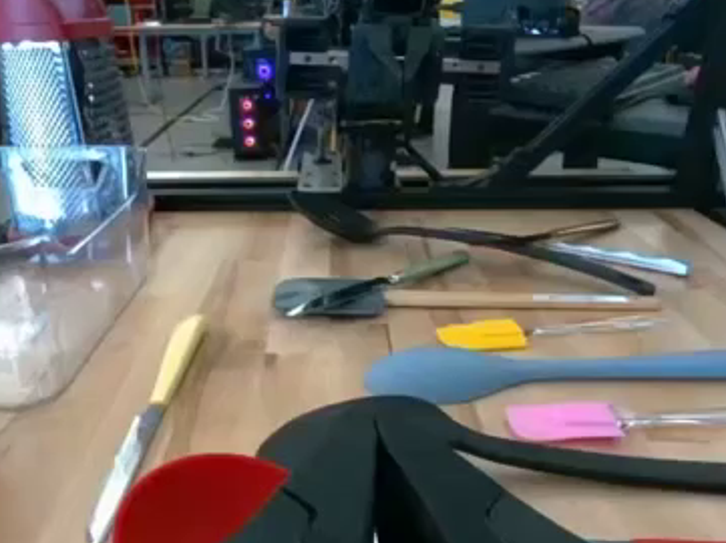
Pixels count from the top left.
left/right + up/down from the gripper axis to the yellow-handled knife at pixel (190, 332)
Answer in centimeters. 7.7 cm to the left; 7.0 cm down
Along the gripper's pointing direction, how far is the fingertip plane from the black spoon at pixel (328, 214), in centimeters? 38.2 cm
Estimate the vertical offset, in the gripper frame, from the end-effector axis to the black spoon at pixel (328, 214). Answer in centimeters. 3.4 cm down
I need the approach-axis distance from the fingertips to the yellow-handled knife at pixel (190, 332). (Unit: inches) 9.1 in
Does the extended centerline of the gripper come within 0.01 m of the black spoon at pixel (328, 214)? No
